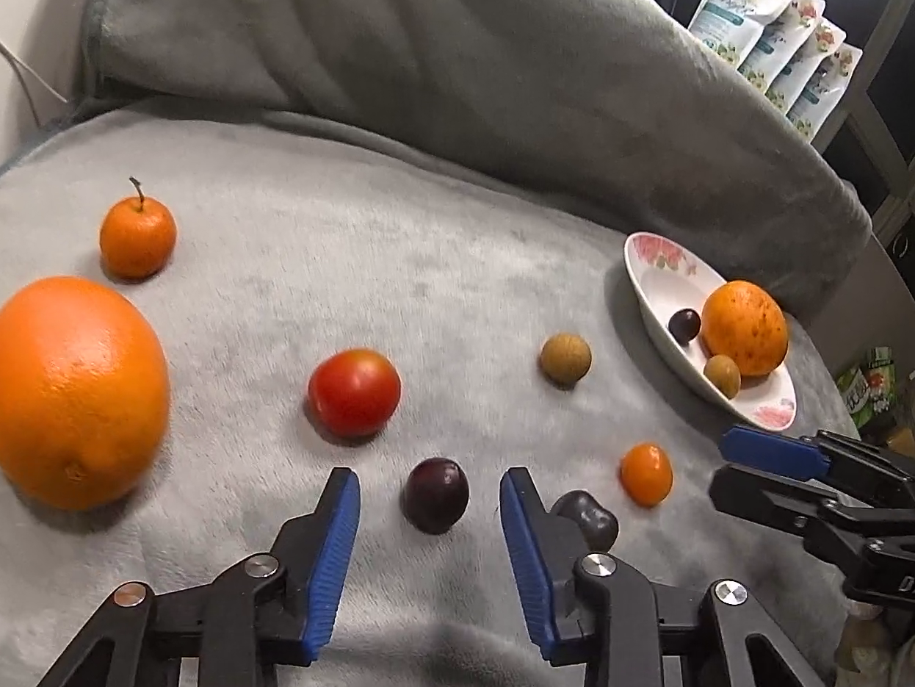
Should the photographer's focus distance for the large oval orange fruit at pixel (x=70, y=380) be set farther or nearer compared with that for the dark round plum at pixel (x=437, y=483)? Answer: nearer
In a 1x2 grid whose cells are indexed by decreasing x, which cell contains the large oval orange fruit at pixel (x=70, y=380), column 0 or column 1? Answer: column 1
If the dark round plum at pixel (x=437, y=483) were slid straight toward the large oval orange fruit at pixel (x=70, y=380), would it move left or right across the image? Answer: left
A shout from the camera bounces off each object. Which of the dark round plum at pixel (x=437, y=483) or the large oval orange fruit at pixel (x=70, y=380) sends its echo back quicker? Answer: the large oval orange fruit
